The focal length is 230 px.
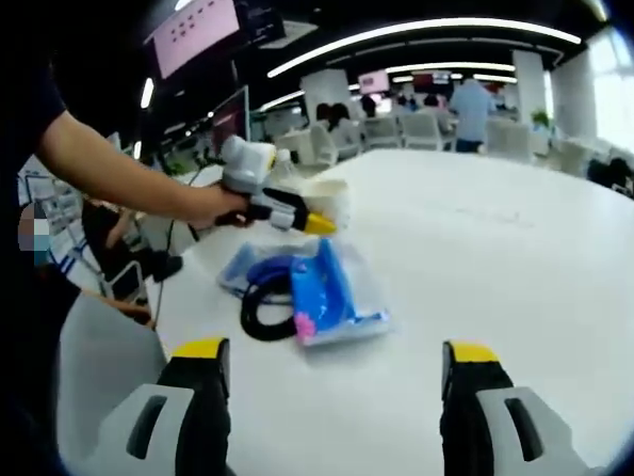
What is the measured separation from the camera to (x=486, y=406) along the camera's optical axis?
40 mm

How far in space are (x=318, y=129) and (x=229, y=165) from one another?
247.5 centimetres

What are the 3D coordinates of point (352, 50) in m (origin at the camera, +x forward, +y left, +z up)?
(3.817, -0.716, 4.319)

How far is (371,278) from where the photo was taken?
24.0cm

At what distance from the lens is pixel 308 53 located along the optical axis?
3550mm

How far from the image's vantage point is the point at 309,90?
175.25 inches

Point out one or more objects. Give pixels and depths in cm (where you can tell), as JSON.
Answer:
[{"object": "cup", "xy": [328, 200], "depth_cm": 31.0}, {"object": "person", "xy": [472, 109], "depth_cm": 172.0}, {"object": "blue tissue pack", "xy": [324, 291], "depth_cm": 26.8}, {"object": "table", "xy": [536, 262]}]

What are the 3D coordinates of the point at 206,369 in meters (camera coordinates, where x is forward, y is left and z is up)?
(0.074, 0.047, -0.054)

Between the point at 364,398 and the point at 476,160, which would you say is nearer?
the point at 364,398

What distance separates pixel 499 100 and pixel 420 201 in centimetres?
546.2

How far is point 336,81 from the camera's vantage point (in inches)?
168.92

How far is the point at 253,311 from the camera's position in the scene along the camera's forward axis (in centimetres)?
30.1

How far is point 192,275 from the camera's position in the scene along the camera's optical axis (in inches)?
17.40

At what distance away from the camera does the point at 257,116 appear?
472.7cm

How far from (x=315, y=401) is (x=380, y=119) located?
290.8 centimetres

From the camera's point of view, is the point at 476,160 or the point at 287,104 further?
the point at 287,104

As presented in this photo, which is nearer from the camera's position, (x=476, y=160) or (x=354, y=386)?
(x=354, y=386)

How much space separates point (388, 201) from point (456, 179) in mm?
257
